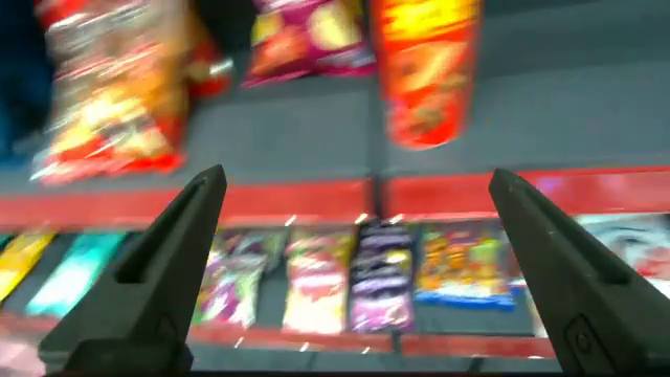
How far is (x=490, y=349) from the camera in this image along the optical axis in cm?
58.3

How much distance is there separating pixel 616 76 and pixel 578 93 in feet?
0.151

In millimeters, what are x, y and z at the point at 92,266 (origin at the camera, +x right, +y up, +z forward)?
(-552, -162, 763)

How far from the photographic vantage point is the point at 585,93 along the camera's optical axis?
323 millimetres

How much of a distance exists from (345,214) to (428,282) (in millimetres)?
361

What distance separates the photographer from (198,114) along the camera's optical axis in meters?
0.426

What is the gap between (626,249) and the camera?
56.8cm

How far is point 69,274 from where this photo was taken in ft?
2.488

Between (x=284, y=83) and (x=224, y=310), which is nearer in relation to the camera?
(x=284, y=83)

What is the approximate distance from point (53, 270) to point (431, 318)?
0.848 metres

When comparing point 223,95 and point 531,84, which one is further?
point 223,95

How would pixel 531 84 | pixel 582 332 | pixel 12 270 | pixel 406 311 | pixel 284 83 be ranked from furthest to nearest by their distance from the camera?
1. pixel 12 270
2. pixel 406 311
3. pixel 284 83
4. pixel 531 84
5. pixel 582 332

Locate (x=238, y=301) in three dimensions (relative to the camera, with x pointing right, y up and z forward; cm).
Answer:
(-19.0, -20.4, 65.6)

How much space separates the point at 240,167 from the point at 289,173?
0.182 feet

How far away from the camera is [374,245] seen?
694 mm

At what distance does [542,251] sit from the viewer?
0.097m

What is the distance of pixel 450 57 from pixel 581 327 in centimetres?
21.8

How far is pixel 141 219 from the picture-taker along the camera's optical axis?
362 mm

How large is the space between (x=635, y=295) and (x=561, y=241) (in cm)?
2.0

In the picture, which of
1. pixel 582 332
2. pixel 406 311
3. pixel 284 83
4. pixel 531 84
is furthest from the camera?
pixel 406 311

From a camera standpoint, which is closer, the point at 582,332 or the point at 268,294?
the point at 582,332

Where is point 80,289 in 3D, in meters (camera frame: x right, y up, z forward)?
(-0.557, -0.205, 0.732)

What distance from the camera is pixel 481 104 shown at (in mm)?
339
